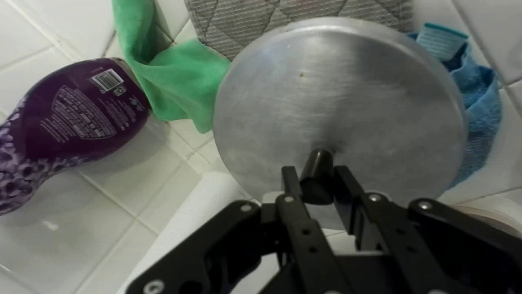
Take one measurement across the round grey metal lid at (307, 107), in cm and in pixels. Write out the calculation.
Actual size ≈ 13.5 cm
Edges: (215, 103), (464, 116)
Size in the image = √((464 − 215)² + (116 − 103)²) = 249 px
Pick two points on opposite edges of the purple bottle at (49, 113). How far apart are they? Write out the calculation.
Actual size ≈ 8.5 cm
Edges: (33, 86), (79, 165)
Size in the image = √((79 − 33)² + (165 − 86)²) = 91 px
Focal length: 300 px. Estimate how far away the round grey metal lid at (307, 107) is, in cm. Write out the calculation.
Distance from the camera = focal length × actual size ÷ size in the image = 300 × 13.5 ÷ 249 = 16.3 cm
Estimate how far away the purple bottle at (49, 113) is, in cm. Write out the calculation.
Distance from the camera = focal length × actual size ÷ size in the image = 300 × 8.5 ÷ 91 = 28.0 cm
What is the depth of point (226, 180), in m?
0.375
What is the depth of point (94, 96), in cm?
31.6
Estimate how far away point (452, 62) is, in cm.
23.1
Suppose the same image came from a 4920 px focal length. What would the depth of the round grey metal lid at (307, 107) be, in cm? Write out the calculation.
Distance from the camera = focal length × actual size ÷ size in the image = 4920 × 13.5 ÷ 249 = 266.7 cm
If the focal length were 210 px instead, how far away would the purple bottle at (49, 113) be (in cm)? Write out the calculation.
Distance from the camera = focal length × actual size ÷ size in the image = 210 × 8.5 ÷ 91 = 19.6 cm
